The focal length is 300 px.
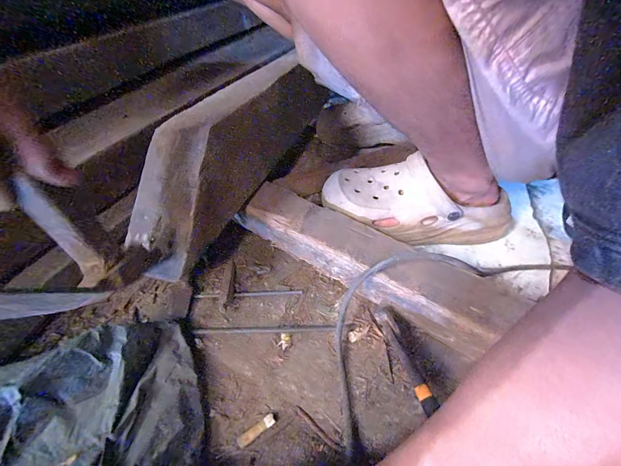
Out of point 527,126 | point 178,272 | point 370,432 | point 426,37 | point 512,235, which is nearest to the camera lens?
point 426,37

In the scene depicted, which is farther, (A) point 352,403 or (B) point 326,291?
(B) point 326,291

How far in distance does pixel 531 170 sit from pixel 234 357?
0.39m

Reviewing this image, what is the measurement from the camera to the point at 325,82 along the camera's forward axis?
498 mm

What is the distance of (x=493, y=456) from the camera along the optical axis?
0.14m

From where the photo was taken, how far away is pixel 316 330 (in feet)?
1.16

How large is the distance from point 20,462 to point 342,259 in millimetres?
340

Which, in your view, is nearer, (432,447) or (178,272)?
(432,447)

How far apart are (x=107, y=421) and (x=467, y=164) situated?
17.49 inches

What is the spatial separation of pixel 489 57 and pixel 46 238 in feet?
1.60

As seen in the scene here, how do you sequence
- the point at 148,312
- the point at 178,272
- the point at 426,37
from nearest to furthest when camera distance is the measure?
the point at 426,37, the point at 178,272, the point at 148,312

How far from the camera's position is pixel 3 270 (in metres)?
0.33

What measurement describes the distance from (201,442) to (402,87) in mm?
346

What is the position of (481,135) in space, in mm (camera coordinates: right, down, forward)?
(162, -92, 281)

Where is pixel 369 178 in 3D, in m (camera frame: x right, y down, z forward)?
(0.088, -0.081, 0.443)

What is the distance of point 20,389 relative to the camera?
24.1 centimetres

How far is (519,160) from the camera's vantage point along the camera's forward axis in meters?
0.31

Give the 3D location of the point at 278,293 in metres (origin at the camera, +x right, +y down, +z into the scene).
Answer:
(-0.043, 0.080, 0.388)

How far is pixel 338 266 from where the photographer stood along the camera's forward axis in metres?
0.37

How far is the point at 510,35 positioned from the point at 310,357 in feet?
1.07

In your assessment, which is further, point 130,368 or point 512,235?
point 512,235

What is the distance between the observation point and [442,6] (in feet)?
0.58

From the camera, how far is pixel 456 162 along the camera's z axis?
0.33 m
